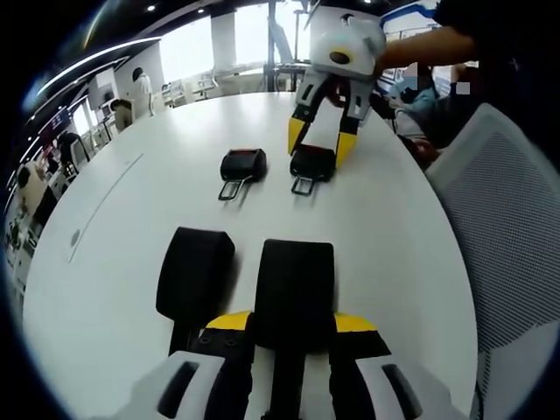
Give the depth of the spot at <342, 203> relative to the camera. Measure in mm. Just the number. 194
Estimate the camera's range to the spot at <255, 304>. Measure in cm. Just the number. 11
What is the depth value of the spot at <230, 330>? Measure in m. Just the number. 0.08
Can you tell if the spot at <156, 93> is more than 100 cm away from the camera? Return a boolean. true
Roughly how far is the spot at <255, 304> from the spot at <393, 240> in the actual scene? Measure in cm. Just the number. 14
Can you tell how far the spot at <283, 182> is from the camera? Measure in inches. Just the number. 9
